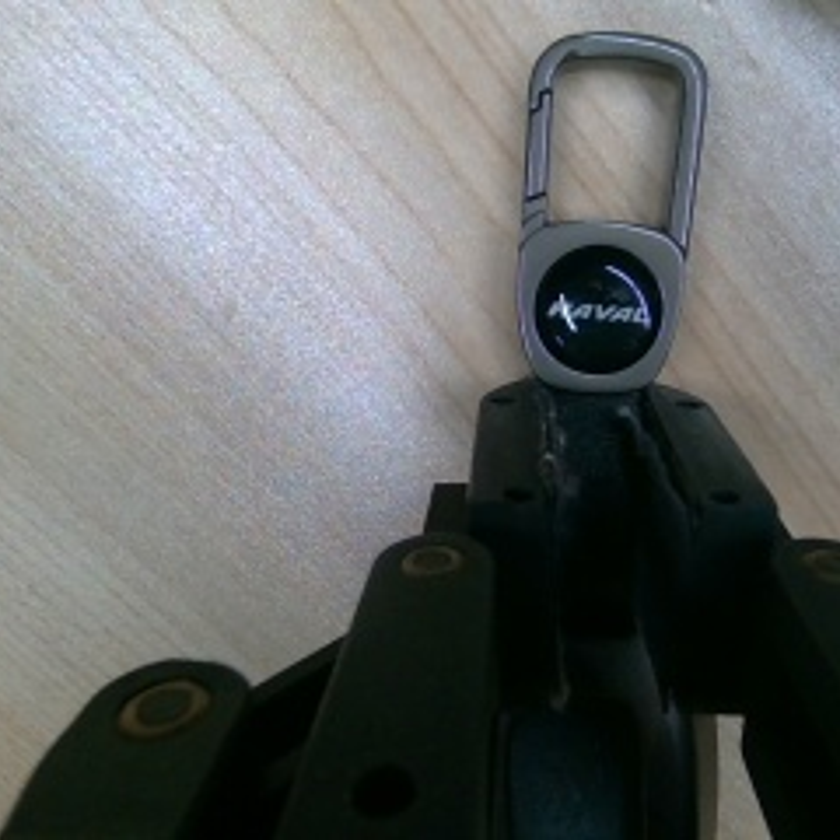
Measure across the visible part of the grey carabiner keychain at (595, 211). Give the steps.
Physical size ≈ 2.2 cm
Edges: (522, 207), (690, 217)
Size in the image = √((690 − 522)² + (217 − 207)²) = 168 px
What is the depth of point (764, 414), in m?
0.108
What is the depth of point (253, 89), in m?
0.097
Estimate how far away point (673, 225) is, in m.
0.098
